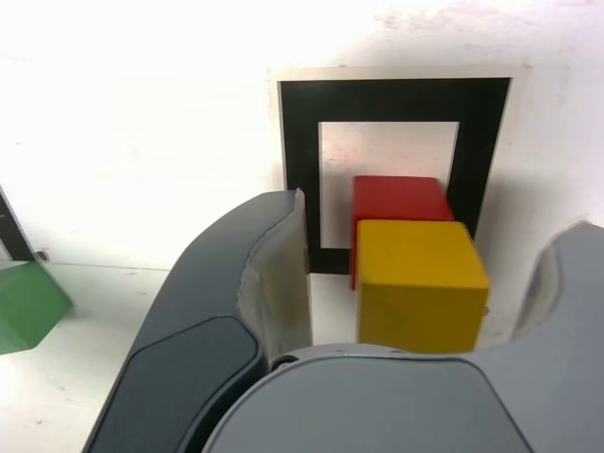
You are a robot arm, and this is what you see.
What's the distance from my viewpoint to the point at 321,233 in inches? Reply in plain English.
Estimated at 8.2 inches.
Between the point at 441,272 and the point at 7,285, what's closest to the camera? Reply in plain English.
The closer one is the point at 441,272.
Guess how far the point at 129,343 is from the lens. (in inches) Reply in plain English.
About 11.0 inches.
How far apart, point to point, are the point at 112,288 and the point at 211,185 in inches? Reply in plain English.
About 4.4 inches.
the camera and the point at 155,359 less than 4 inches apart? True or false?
True
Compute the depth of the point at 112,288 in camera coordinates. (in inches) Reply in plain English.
Depth: 9.9 inches.
